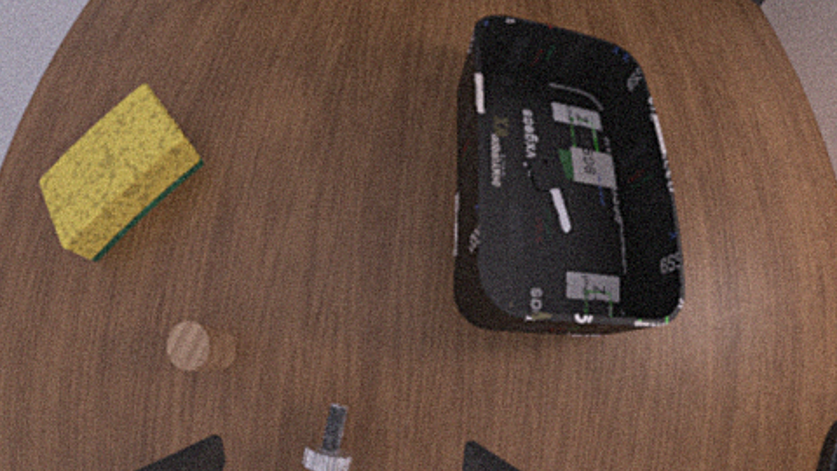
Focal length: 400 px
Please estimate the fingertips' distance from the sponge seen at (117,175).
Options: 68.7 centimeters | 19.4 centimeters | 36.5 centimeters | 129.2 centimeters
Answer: 19.4 centimeters
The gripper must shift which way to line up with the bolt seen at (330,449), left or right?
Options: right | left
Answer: left
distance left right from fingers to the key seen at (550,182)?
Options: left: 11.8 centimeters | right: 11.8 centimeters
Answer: right: 11.8 centimeters
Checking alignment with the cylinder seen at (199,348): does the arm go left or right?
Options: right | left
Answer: left
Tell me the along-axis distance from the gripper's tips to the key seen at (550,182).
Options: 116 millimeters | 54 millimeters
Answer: 116 millimeters
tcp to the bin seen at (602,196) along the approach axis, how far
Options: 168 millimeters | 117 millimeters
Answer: 117 millimeters
